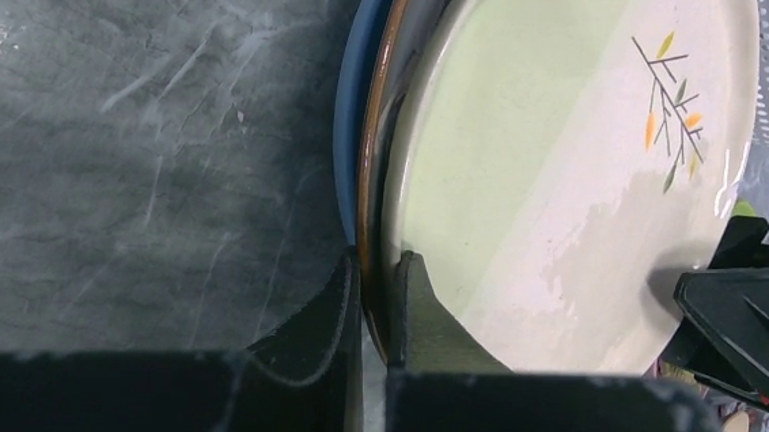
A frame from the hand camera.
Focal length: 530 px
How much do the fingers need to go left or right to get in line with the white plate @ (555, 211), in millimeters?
right: 61
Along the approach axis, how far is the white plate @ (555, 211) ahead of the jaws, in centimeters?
4.6
